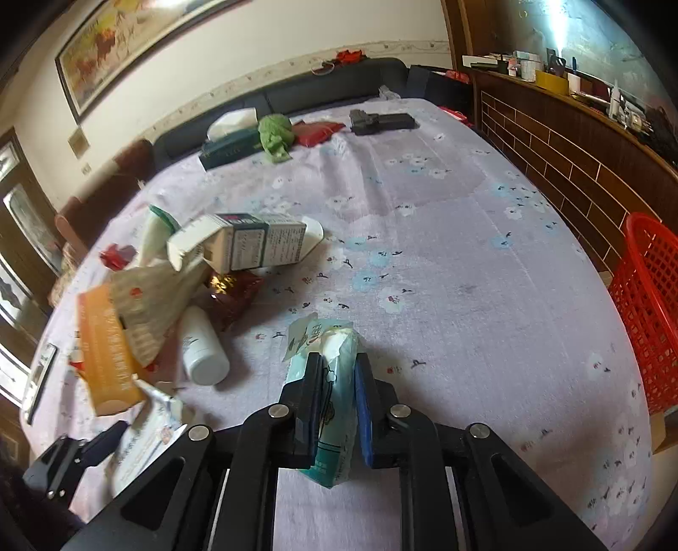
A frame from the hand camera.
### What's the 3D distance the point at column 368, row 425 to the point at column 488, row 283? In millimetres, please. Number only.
146

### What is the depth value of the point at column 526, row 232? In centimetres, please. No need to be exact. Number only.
18

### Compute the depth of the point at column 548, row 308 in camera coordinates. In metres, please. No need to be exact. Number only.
0.14

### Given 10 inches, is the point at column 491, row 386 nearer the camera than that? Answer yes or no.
Yes

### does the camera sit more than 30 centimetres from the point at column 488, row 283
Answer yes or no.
No

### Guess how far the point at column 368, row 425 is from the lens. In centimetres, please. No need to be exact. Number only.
7

